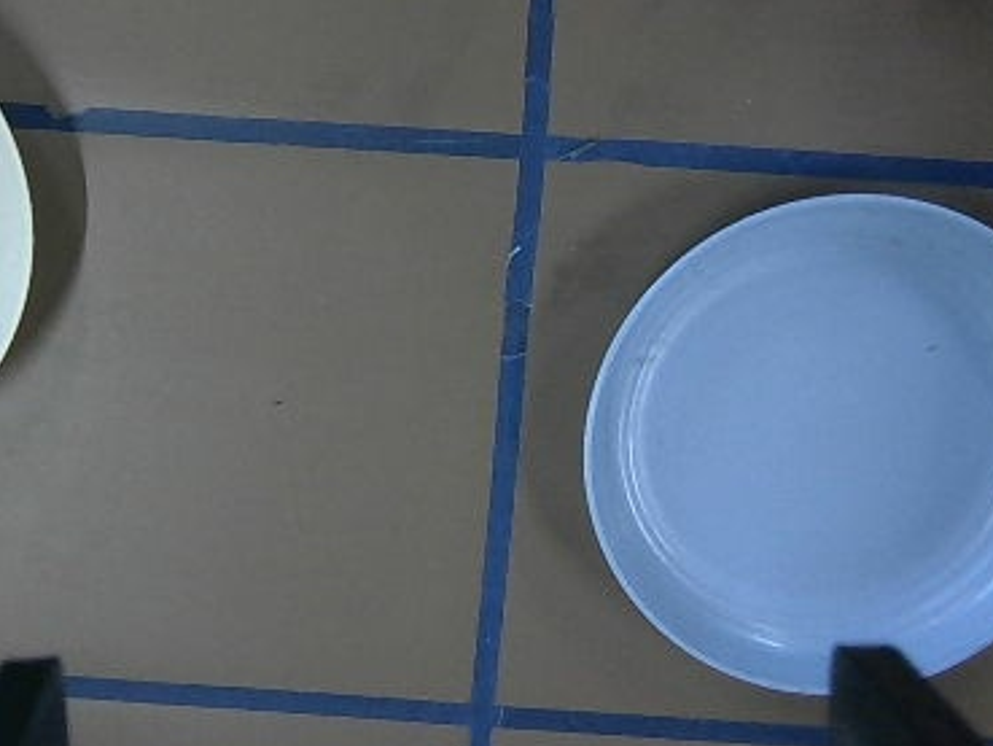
Prompt: Tell me how much farther the gripper must advance to line up with the blue plate seen at (846, 418). (in centimetres) Number only.
Response: 34.1

Prompt: gripper has to go left to reach the blue plate seen at (846, 418)?
Response: No.

